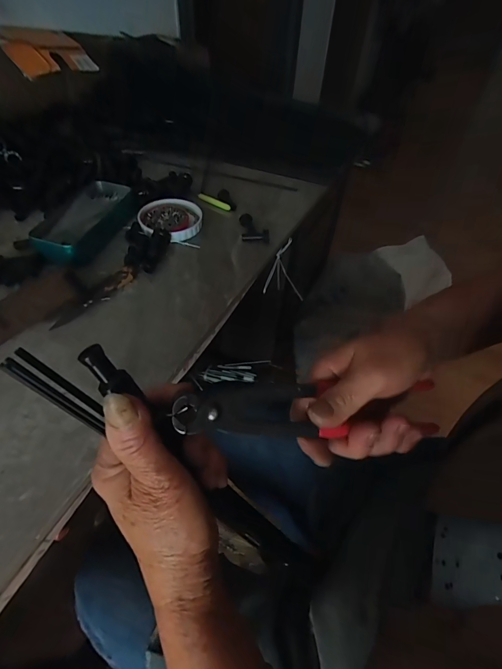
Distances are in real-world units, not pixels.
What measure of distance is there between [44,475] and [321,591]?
0.278 meters

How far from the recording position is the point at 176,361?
369mm

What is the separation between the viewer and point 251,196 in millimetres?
589

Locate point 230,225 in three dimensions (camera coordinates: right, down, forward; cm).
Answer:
(-3.0, -16.3, 53.9)

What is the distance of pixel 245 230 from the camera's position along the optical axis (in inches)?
20.35

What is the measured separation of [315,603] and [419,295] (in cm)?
66.8

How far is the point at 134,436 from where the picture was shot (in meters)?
0.197

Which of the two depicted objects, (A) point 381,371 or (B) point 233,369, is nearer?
(A) point 381,371

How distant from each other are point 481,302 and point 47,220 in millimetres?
552

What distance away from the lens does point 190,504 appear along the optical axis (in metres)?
0.205

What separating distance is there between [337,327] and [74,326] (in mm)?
682

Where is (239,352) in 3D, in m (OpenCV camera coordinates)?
(-0.041, 0.063, 1.296)

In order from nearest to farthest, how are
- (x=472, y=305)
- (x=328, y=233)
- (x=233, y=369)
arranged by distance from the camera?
(x=472, y=305) → (x=328, y=233) → (x=233, y=369)

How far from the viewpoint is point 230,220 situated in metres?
0.548

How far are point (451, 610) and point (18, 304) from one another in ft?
1.466

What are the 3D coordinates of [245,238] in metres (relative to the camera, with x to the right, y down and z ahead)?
(-0.008, -0.137, 0.511)

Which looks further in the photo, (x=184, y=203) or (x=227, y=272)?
(x=184, y=203)

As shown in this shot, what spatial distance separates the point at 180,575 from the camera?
0.648 feet

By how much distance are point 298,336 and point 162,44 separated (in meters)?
0.850

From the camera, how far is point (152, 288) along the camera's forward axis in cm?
43.8

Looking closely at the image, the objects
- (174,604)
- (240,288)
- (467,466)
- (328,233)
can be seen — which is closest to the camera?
(174,604)

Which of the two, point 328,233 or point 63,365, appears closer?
point 63,365

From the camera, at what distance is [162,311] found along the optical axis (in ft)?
1.371
